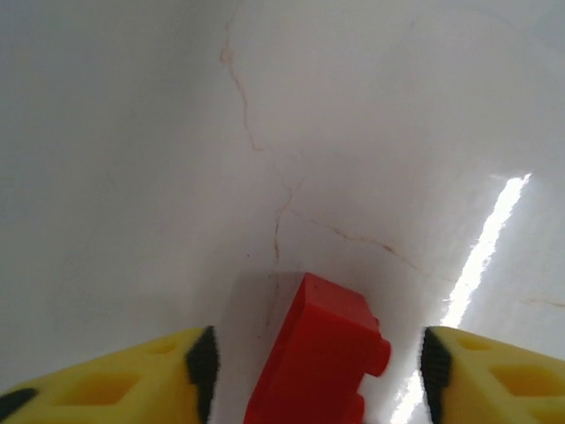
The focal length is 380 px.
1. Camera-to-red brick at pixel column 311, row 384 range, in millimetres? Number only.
89
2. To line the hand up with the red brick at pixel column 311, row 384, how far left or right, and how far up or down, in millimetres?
left: 2 / down: 5
